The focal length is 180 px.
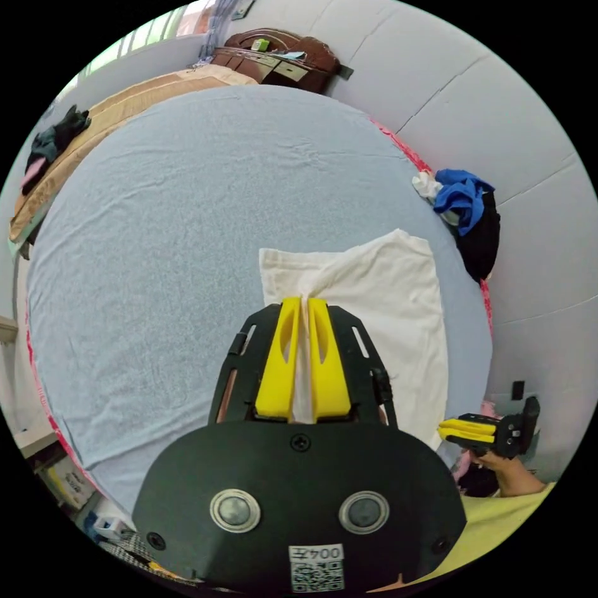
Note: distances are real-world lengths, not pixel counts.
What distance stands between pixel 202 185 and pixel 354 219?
255 mm

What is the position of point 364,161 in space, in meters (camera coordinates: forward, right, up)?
(0.368, 0.172, 0.367)

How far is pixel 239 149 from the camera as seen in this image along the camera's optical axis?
0.25m

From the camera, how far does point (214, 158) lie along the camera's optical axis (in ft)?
0.74

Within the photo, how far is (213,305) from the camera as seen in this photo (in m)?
0.18

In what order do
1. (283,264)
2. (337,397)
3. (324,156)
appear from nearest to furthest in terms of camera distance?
(337,397)
(283,264)
(324,156)

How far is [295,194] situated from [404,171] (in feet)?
1.62

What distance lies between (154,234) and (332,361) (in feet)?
0.81

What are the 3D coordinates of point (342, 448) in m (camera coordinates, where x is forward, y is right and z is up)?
(0.042, 0.013, -0.046)

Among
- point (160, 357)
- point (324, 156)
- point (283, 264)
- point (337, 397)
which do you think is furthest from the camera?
point (324, 156)

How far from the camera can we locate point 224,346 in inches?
7.04

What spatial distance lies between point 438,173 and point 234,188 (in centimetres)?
87.7

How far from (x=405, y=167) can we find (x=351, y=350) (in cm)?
73.5

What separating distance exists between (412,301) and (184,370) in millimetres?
356

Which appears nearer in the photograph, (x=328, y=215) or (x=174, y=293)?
(x=174, y=293)

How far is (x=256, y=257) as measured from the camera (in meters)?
0.21

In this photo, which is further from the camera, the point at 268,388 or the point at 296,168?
the point at 296,168

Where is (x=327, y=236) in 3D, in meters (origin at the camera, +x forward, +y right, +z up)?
(0.258, 0.043, 0.094)

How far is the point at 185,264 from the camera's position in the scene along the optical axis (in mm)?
182

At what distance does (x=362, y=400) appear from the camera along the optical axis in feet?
0.20

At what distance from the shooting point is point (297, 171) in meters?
0.27

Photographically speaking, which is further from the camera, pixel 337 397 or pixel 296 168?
pixel 296 168

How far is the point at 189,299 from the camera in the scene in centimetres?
17.6
